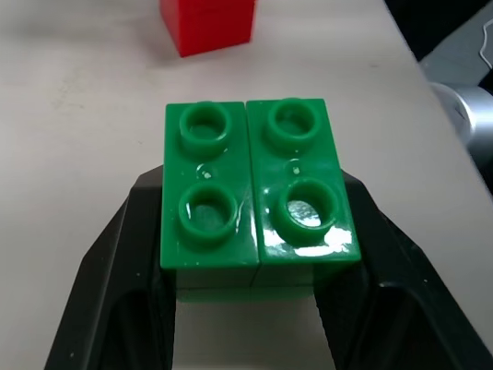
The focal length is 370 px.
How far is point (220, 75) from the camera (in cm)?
13.8
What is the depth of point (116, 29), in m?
0.150
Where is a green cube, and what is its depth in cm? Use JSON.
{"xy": [209, 250], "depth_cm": 6.2}
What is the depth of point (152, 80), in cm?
13.5
